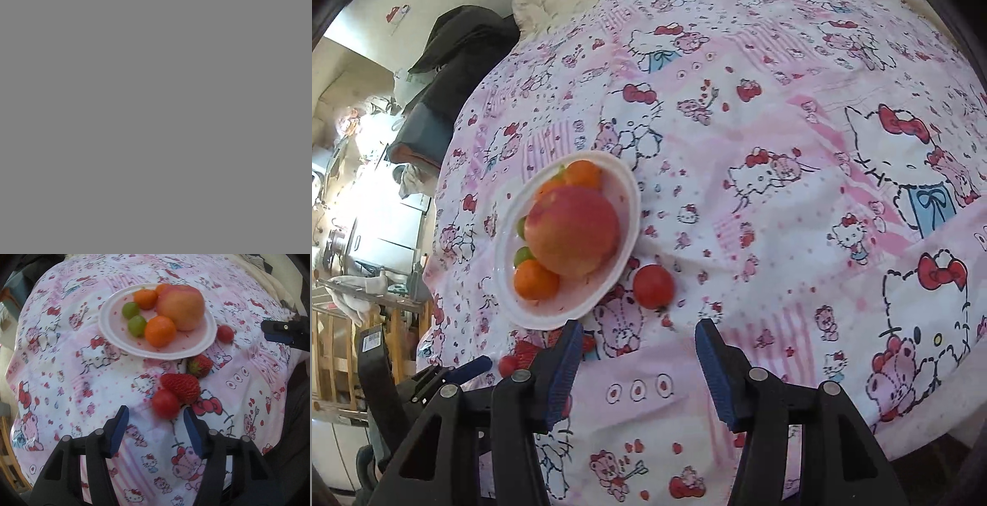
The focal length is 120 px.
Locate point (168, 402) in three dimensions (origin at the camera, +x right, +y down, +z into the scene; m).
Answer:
(0.013, 0.025, 0.118)

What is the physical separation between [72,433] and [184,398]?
152mm

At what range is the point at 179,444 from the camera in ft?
0.392

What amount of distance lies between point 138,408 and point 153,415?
1.9cm

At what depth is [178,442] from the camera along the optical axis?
12.1 cm

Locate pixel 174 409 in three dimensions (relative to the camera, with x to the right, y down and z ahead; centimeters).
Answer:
(2.0, 3.2, 11.9)

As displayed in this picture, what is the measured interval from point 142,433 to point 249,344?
0.242 m

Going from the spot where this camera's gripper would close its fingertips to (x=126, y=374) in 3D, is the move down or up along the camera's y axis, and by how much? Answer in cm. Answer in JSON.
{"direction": "up", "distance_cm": 4.0}

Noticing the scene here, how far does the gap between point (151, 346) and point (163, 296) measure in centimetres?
7.8

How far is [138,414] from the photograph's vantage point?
12.5cm

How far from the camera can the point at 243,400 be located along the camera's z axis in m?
0.143

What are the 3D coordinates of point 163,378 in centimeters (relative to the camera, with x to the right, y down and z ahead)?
(0.9, 0.1, 13.6)

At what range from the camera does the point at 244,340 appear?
0.180 meters

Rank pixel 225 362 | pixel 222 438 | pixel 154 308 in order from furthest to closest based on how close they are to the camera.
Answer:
pixel 154 308
pixel 225 362
pixel 222 438

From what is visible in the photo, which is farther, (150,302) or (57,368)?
(150,302)

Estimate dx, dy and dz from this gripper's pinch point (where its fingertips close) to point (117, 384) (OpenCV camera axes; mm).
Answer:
(-50, -27, 19)

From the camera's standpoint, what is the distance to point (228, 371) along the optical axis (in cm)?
16.7

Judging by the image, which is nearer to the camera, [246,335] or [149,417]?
[149,417]

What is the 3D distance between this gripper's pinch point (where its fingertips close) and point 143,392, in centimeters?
2.4

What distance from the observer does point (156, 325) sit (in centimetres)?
14.1

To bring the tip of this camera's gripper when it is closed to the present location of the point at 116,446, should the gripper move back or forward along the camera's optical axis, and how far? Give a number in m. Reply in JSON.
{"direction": "back", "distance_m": 0.057}

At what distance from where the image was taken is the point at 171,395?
0.122m

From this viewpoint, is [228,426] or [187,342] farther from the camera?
[187,342]

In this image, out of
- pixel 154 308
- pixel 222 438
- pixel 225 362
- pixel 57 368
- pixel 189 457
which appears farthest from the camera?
pixel 154 308

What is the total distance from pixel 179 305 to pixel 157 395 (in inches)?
4.68

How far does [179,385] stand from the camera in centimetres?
12.8
